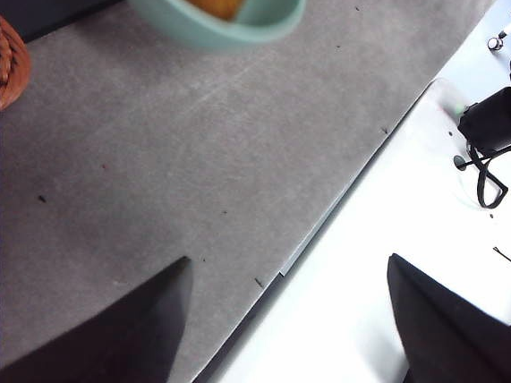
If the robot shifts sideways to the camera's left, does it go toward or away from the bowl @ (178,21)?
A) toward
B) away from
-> A
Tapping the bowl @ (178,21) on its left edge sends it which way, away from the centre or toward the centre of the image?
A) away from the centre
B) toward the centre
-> B
